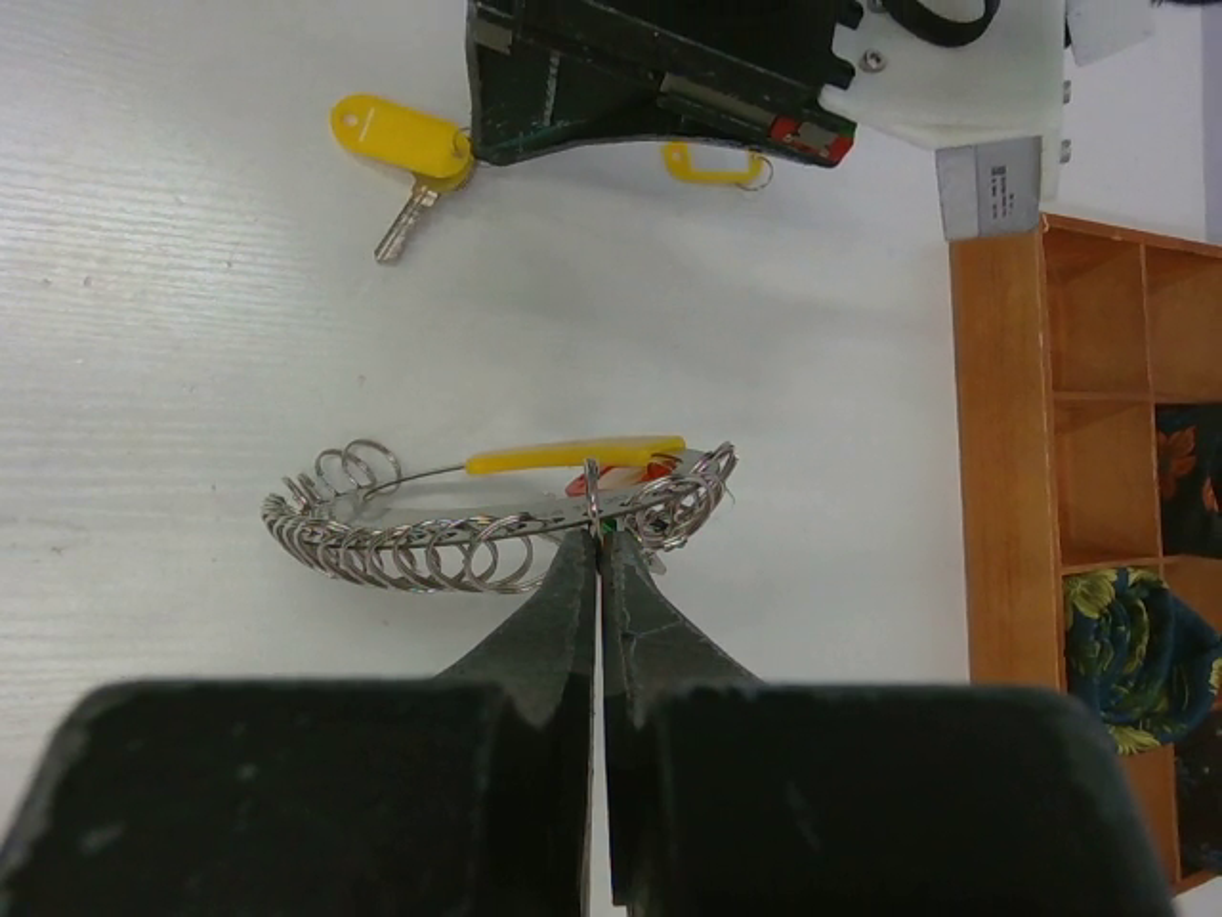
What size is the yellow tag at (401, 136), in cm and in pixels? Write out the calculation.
True size: about 5.0 cm
Edges: (331, 113), (472, 161)
Apparent size = sqrt((472 - 331)^2 + (161 - 113)^2) = 149 px
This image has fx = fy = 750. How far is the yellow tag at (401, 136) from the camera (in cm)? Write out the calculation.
Distance from the camera = focal length * true size / apparent size = 750 * 5.0 / 149 = 25.2 cm
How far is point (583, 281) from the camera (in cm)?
29.6
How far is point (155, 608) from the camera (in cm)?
22.9
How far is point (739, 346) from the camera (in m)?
0.33
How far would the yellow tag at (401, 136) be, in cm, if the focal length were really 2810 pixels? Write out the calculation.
Distance from the camera = focal length * true size / apparent size = 2810 * 5.0 / 149 = 94.3 cm
